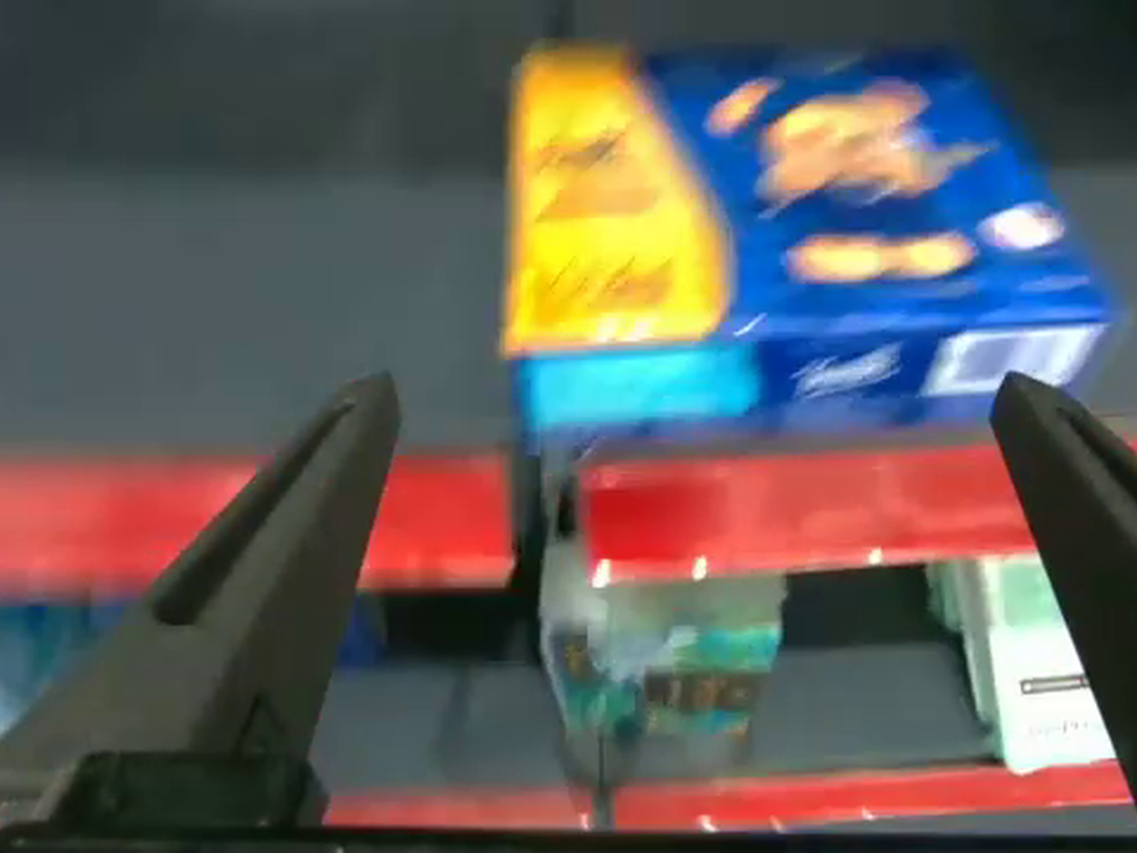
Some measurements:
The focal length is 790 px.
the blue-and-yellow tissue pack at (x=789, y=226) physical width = 15.4 centimeters
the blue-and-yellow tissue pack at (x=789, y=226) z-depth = 21.3 centimeters
